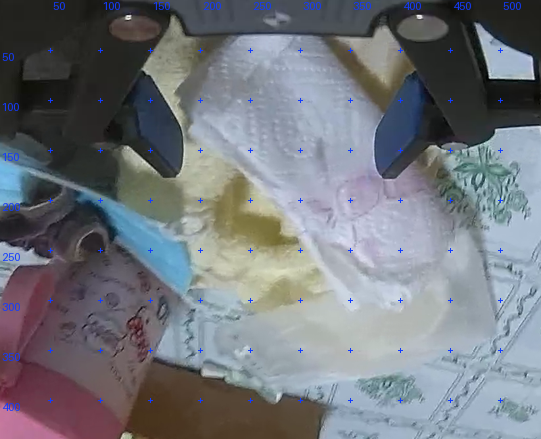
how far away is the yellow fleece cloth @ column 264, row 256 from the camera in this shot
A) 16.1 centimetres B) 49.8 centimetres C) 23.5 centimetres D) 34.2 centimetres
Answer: C
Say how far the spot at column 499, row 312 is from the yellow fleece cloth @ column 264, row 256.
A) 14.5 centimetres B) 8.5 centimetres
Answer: A
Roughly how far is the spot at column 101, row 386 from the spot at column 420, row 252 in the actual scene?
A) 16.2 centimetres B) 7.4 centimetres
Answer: A
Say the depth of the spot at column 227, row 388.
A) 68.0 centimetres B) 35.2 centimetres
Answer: B
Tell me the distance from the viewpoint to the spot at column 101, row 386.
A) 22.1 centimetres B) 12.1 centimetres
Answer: A
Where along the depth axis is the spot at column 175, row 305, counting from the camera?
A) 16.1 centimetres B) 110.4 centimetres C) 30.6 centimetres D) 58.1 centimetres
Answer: C
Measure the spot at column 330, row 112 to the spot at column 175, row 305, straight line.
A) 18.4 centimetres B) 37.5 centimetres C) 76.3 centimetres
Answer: A
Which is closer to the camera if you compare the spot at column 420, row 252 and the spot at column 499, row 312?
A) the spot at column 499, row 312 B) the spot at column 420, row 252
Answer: B
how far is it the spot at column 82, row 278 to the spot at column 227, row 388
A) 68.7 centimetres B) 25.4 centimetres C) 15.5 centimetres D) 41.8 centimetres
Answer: C
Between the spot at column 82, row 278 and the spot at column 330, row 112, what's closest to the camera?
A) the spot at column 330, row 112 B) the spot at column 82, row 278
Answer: A
